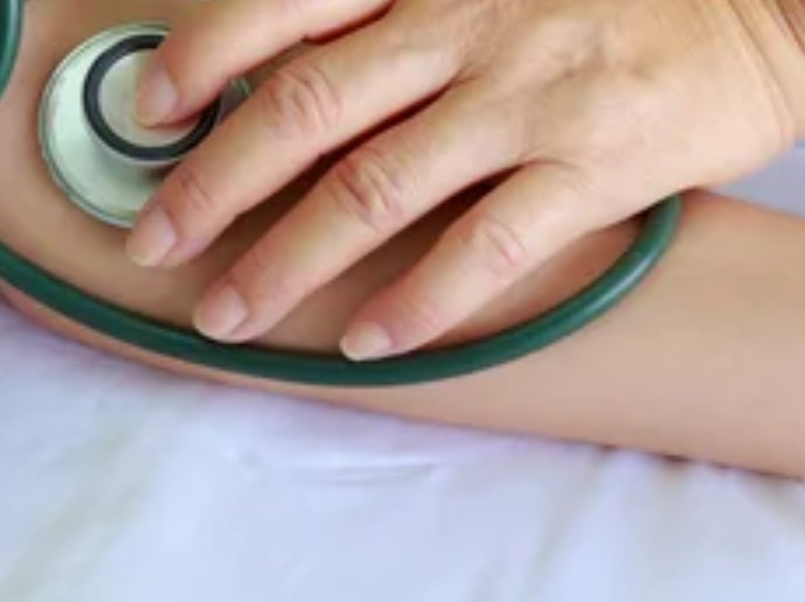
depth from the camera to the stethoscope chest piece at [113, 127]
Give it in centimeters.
roughly 72.2 cm
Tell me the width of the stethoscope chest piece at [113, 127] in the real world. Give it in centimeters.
roughly 4.5 cm
